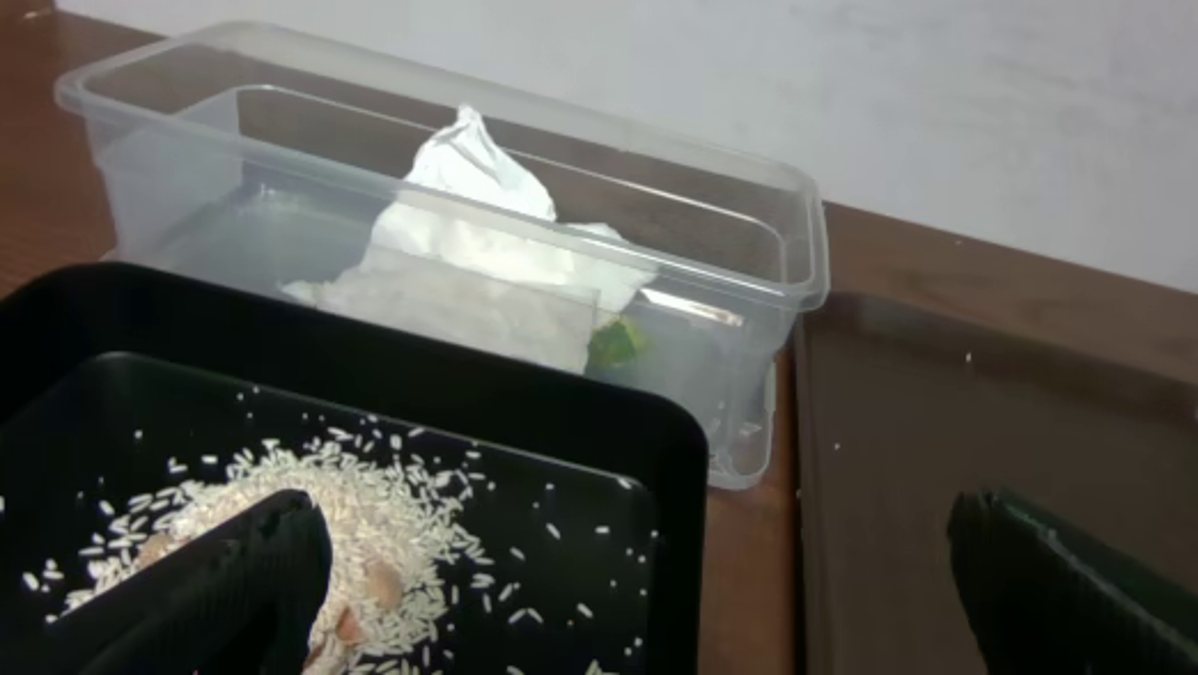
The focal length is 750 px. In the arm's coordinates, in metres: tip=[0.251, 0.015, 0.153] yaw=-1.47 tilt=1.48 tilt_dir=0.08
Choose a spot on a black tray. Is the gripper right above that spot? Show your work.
Black tray: pixel (120, 350)
Where the gripper would land: below the picture
Offset right in the picture: about -0.188 m
Offset up in the picture: about 0.187 m
Picture right, in the arm's axes = (cos(yaw), sin(yaw)) = (cos(-1.47), sin(-1.47)) = (0.101, -0.995)
Picture up, in the arm's axes = (-sin(yaw), cos(yaw)) = (0.995, 0.101)
Move = offset right * picture right + offset up * picture up = -0.188 * (0.101, -0.995) + 0.187 * (0.995, 0.101) = (0.167, 0.206) m
Goal = tip + move = (0.251, 0.015) + (0.167, 0.206) = (0.418, 0.221) m
Length of the move = sqrt(0.167^2 + 0.206^2) = 0.265 m
Lined up (within 0.02 m)? 0.265 >= 0.02, so no
